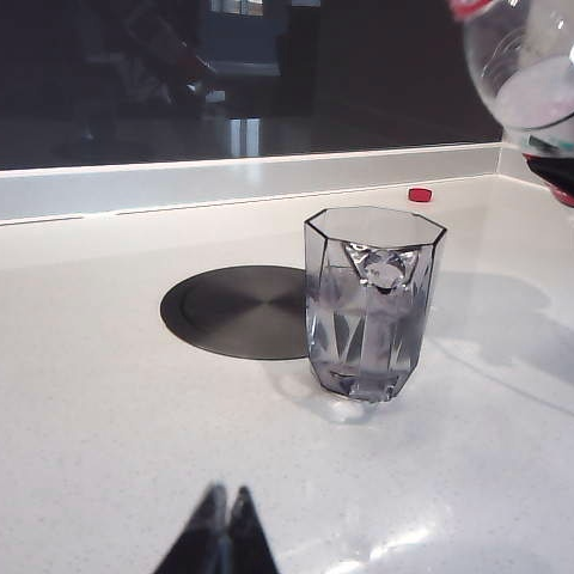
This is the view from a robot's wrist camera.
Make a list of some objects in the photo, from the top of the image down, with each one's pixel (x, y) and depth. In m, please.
red bottle cap: [414, 194], 0.775 m
clear drinking glass: [370, 270], 0.291 m
round black disc: [251, 311], 0.436 m

